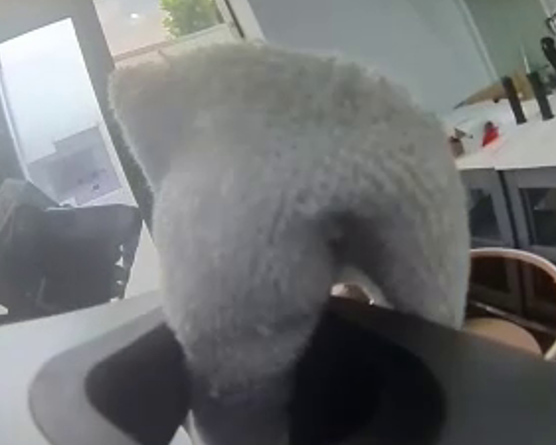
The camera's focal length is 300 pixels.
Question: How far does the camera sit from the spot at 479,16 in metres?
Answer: 2.44

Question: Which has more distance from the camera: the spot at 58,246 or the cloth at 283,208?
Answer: spot at 58,246

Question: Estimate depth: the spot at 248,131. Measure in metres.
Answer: 0.07

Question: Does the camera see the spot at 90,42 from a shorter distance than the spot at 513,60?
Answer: yes

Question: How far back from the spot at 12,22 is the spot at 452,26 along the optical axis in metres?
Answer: 1.05

